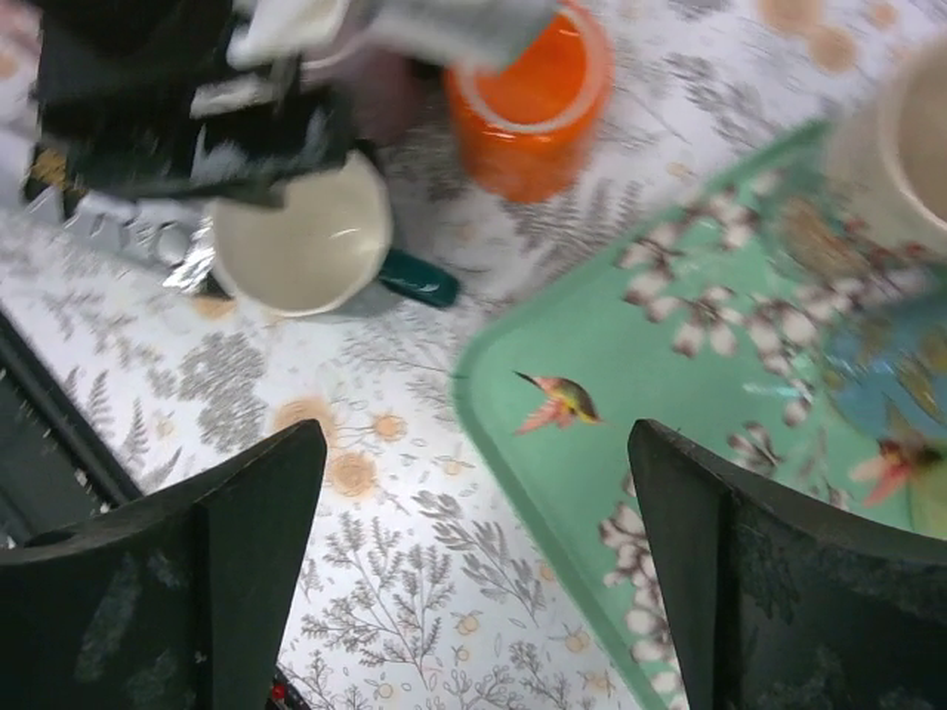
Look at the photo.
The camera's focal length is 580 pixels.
Cutting the photo along a vertical line between the orange-lined mug located at (x=524, y=119) and the cream mug located at (x=885, y=151), which half, right or left, would the orange-lined mug located at (x=524, y=119) end up in?
A) right
B) left

B

If the cream mug located at (x=885, y=151) and the orange-lined mug located at (x=524, y=119) exchange spots in this image, where does the cream mug located at (x=885, y=151) sit relative to the orange-lined mug located at (x=524, y=119), right or left?
A) left
B) right

A

